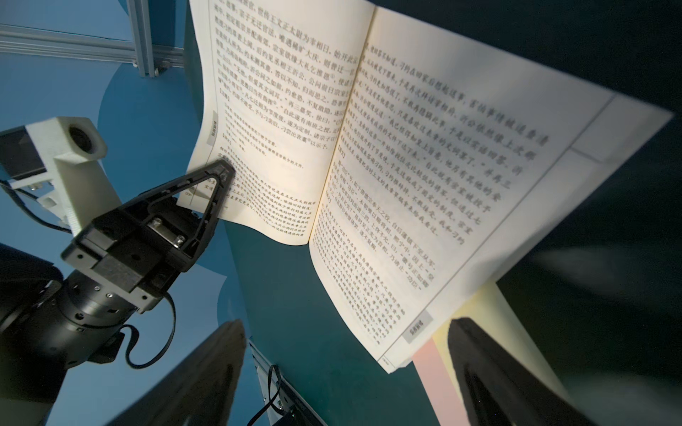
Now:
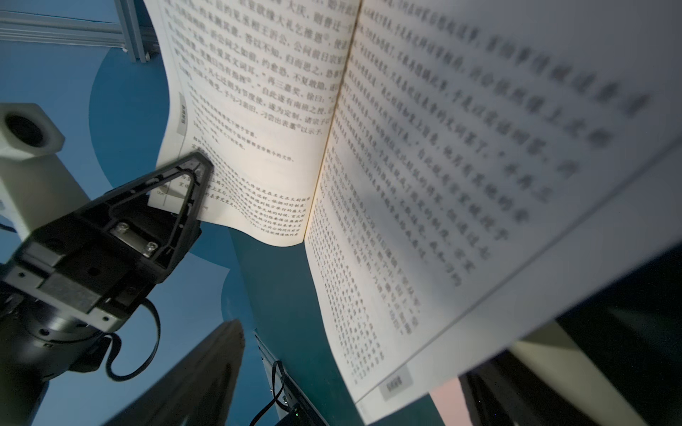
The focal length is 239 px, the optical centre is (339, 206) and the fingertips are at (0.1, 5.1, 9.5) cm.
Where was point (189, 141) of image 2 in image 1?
[216, 150]
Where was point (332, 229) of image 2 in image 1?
[341, 228]
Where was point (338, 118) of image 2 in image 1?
[344, 138]
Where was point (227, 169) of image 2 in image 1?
[248, 173]
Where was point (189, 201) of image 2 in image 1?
[213, 201]
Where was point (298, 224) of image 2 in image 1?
[304, 226]
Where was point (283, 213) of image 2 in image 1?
[292, 213]
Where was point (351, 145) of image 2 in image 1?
[360, 159]
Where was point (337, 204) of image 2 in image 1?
[346, 206]
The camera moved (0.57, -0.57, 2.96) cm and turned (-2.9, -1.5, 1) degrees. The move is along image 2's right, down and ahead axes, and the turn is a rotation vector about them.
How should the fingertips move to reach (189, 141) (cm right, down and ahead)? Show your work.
In image 1: (216, 150)
Lens distortion: small
With the camera's turn undone = (216, 150) rotated by (2.9, 1.5, -1) degrees = (221, 140)
Shift in x = 221 - 189 = 32 px
Pixels from centre = 221 - 339 = -118 px
Depth = (focal length * move right - pixels from centre * move ahead) / shift = (239 * 0.57 - (-118) * 2.96) / 32 = (136.23 - (-349.28)) / 32 = 485.51 / 32 = 15.2 cm
Right of the camera ~ -9.6 cm
Down from the camera ~ -3.9 cm
Offset = (right, down, depth) - fingertips = (-9.6, -3.9, 15.2) - (0.1, 5.1, 9.5) = (-9.7, -9.0, 5.7) cm
Is that point where the fingertips would close? no
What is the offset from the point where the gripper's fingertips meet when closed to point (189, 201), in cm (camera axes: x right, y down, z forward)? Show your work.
In image 1: (213, 201)
Lens distortion: small
With the camera's turn undone = (213, 201) rotated by (2.9, 1.5, -1) degrees = (220, 191)
Shift in x = 220 - 189 = 31 px
Pixels from centre = 220 - 339 = -119 px
Depth = (focal length * move right - pixels from centre * move ahead) / shift = (239 * 0.57 - (-119) * 2.96) / 31 = (136.23 - (-352.24)) / 31 = 488.47 / 31 = 15.8 cm
Right of the camera = (x - centre x) * depth / focal length = (189 - 339) * 15.8 / 239 = -9.9 cm
Down from the camera = (y - centre y) * depth / focal length = (201 - 206) * 15.8 / 239 = -0.3 cm
Offset = (right, down, depth) - fingertips = (-9.9, -0.3, 15.8) - (0.1, 5.1, 9.5) = (-10.0, -5.4, 6.3) cm
Is that point where the fingertips would close? no
